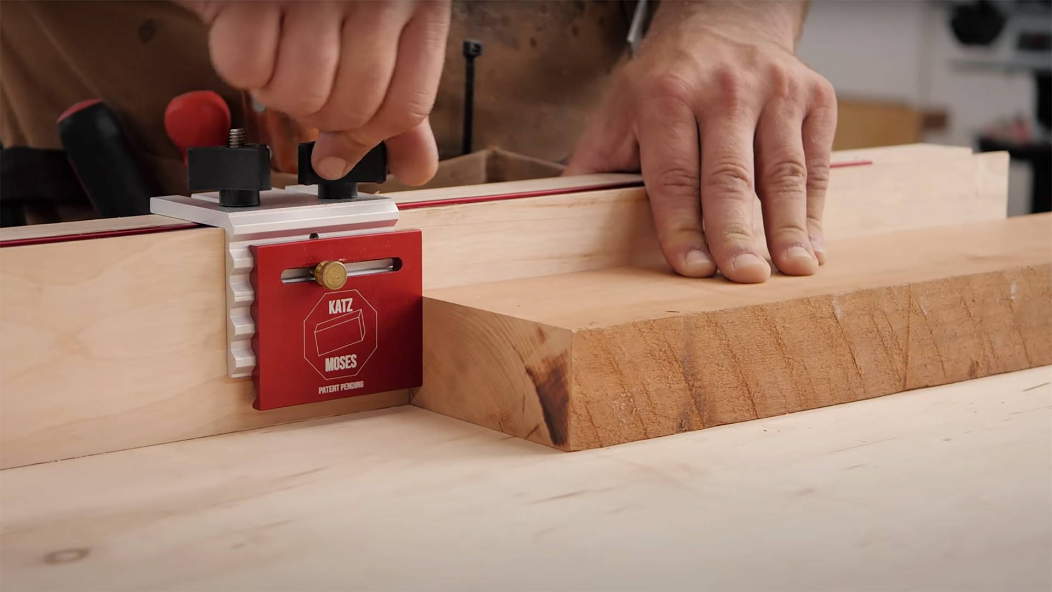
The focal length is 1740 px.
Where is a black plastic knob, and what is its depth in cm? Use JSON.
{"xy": [348, 180], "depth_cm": 61.6}
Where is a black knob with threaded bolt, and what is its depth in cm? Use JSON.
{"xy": [230, 171], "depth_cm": 59.2}
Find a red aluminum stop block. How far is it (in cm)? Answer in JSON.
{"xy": [337, 319], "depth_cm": 60.6}
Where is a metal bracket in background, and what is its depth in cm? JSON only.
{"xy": [269, 229], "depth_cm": 59.1}
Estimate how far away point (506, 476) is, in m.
0.562
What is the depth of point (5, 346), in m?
0.552
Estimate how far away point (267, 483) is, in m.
0.553
